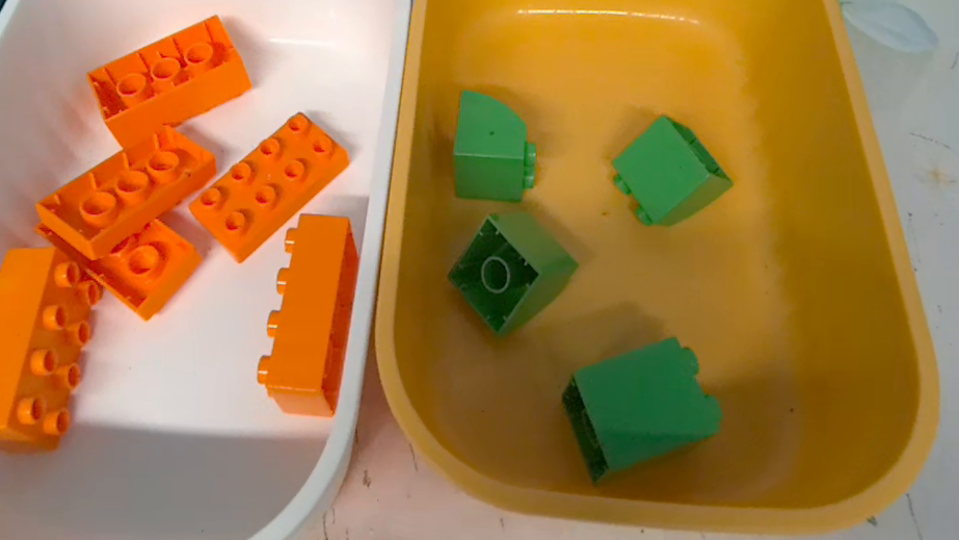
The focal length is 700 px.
The Euclidean distance from the green brick at column 673, row 179 to the orange oblong plastic brick at column 299, row 157 measures 16 cm.
The physical width of the green brick at column 673, row 179 comes out to 3 cm.
The z-distance from the camera to the orange oblong plastic brick at column 299, row 157 is 31 cm.
